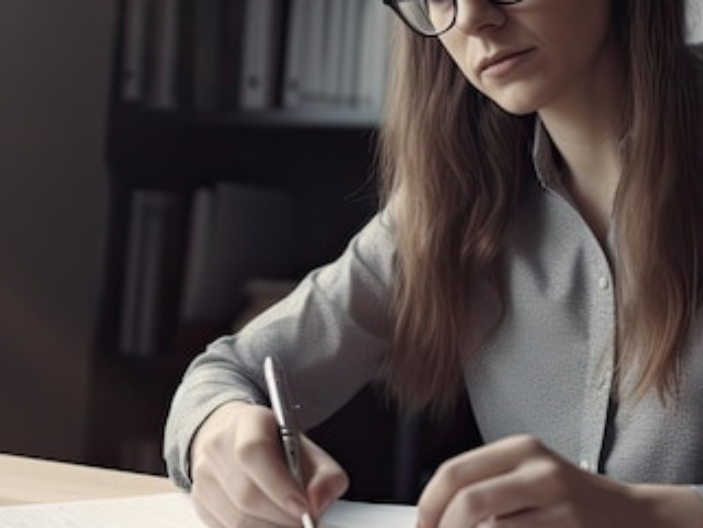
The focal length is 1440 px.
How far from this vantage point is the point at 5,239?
287cm

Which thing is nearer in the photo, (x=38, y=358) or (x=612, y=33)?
(x=612, y=33)

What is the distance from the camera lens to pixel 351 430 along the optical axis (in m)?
2.66

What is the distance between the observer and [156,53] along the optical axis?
2935 mm

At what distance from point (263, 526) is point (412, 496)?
1716 mm

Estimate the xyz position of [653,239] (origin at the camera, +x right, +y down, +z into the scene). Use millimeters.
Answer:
(289, -23, 1366)

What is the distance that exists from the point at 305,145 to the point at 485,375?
1593 millimetres

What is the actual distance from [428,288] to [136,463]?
1.62 metres

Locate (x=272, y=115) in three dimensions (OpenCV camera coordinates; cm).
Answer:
(-15, -29, 280)

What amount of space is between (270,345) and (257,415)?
1.25 ft

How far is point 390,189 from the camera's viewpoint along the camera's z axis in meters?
1.63

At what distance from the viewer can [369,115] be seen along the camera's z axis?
2.70 meters

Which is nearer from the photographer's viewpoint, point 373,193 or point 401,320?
point 401,320

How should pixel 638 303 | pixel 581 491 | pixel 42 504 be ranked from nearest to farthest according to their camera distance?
pixel 581 491 < pixel 42 504 < pixel 638 303

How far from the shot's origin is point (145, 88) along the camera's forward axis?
2.94m

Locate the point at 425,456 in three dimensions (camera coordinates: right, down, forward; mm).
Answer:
(137, 354, 2660)

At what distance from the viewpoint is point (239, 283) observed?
2959 millimetres

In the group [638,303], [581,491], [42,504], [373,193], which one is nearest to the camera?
[581,491]

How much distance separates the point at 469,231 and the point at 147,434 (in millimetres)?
1614

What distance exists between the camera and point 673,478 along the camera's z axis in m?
1.38

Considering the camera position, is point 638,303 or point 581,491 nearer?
point 581,491

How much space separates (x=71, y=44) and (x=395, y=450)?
1.05m

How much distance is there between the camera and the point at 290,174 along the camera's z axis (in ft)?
10.1
